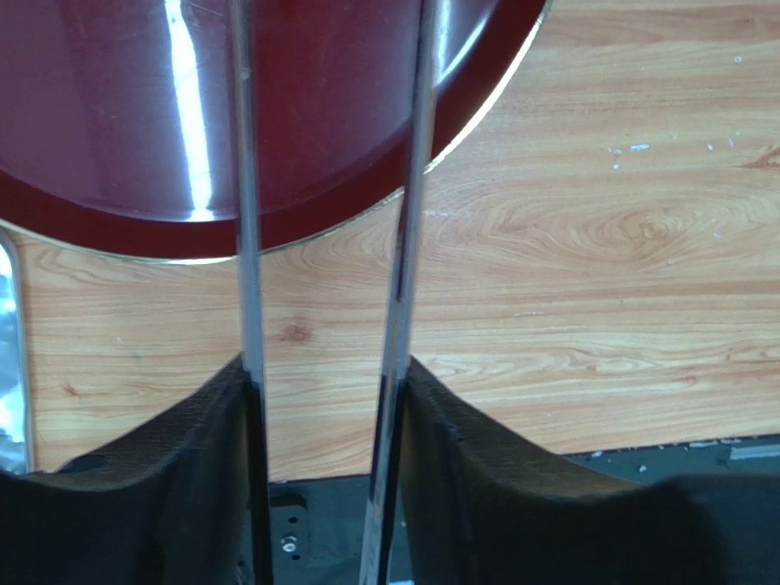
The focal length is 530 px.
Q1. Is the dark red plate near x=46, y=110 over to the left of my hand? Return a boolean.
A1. true

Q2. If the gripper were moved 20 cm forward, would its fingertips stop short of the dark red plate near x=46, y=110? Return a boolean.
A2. false

